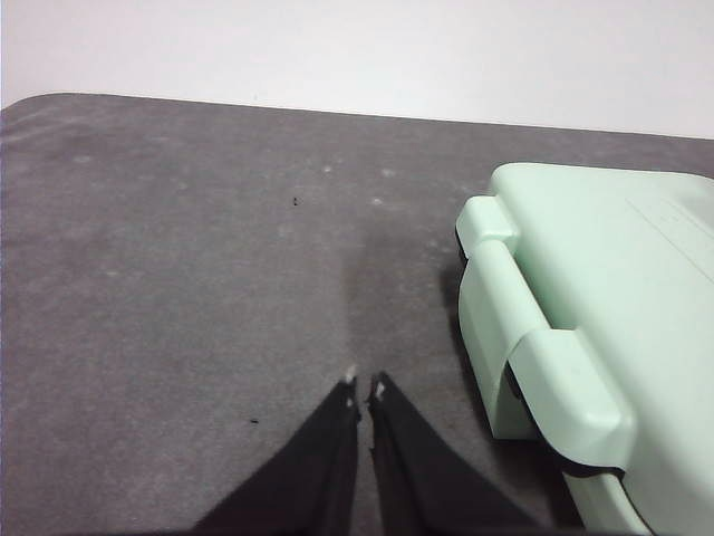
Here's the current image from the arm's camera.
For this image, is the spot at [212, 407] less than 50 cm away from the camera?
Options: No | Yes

Yes

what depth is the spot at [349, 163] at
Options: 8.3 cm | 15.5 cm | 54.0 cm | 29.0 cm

54.0 cm

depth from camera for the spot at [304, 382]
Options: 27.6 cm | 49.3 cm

27.6 cm

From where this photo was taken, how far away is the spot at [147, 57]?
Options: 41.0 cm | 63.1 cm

63.1 cm

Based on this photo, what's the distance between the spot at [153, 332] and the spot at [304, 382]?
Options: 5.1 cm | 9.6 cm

9.6 cm

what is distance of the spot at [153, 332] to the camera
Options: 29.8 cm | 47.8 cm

29.8 cm

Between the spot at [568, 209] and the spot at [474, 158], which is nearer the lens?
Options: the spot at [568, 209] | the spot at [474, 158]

the spot at [568, 209]

